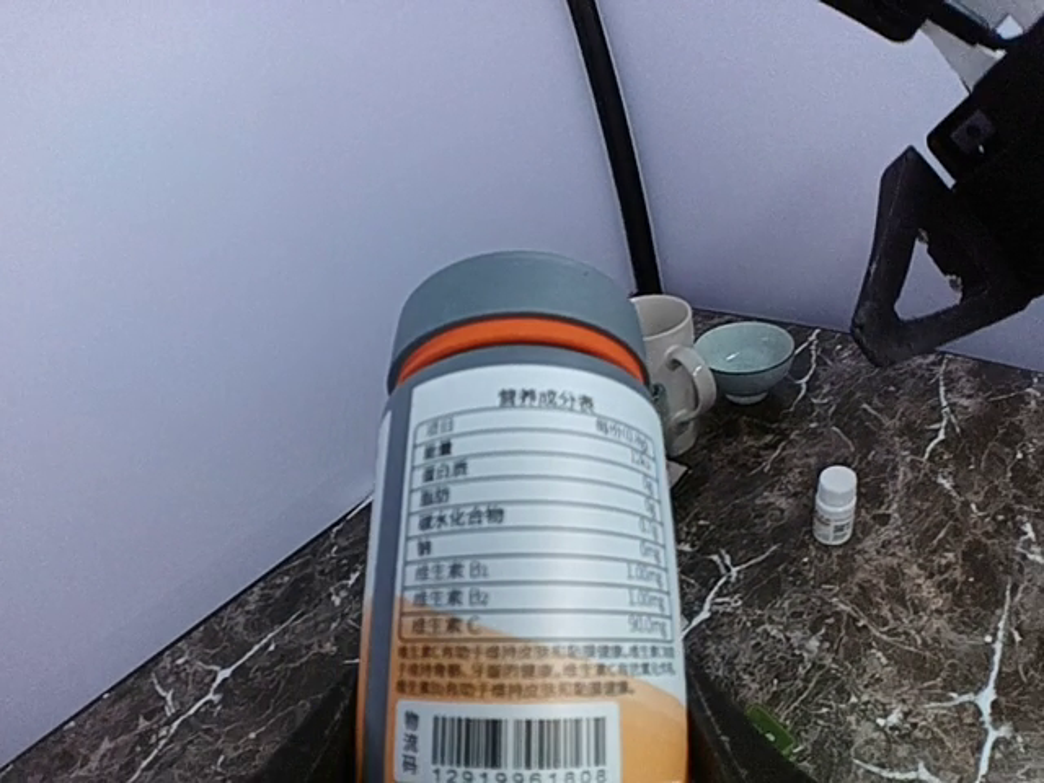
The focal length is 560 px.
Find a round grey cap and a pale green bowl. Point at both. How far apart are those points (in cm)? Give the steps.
Round grey cap: at (501, 284), depth ≈ 9.2 cm
Pale green bowl: at (747, 354), depth ≈ 58.5 cm
Offset across the image ≈ 26.9 cm
Depth offset = 58.5 − 9.2 = 49.3 cm
Total distance = √(offset across the image² + depth offset²) = √(26.9² + 49.3²) = 56.2 cm
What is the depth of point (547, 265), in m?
0.095
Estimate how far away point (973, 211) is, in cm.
13.4
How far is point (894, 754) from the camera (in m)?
0.228
